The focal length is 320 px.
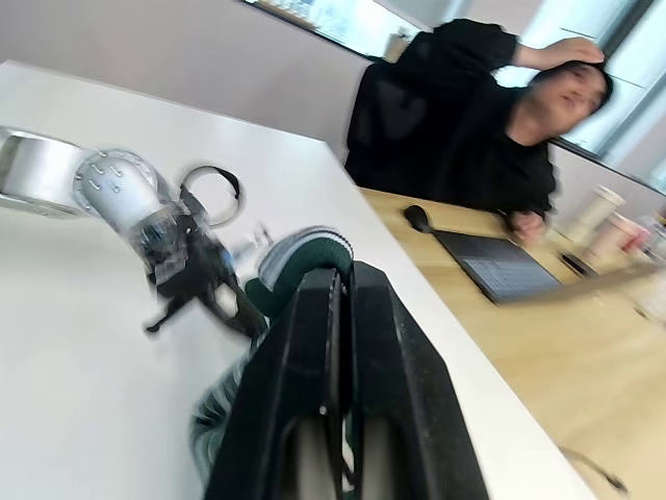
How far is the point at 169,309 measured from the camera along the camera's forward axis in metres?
0.259

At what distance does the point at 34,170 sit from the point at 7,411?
0.620ft

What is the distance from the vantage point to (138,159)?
10.59 inches

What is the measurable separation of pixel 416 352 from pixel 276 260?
5.4 cm

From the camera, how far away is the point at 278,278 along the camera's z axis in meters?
0.097

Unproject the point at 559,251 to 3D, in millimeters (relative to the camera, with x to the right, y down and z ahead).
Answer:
(805, -52, 1147)

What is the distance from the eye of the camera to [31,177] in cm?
25.0

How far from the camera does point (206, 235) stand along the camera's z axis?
0.872 ft

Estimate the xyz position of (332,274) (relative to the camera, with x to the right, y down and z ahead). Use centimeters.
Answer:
(-0.1, 0.2, 8.5)

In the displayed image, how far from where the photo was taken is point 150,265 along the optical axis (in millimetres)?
252

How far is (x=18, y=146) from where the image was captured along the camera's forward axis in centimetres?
24.6

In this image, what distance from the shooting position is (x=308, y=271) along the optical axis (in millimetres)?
91

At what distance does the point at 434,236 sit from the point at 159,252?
0.680 metres

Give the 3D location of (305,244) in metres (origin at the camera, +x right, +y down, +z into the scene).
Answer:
(-0.010, -0.007, 0.097)

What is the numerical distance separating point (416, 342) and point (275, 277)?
0.050 meters

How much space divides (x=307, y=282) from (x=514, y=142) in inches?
45.47

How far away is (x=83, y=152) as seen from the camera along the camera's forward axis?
0.264 metres
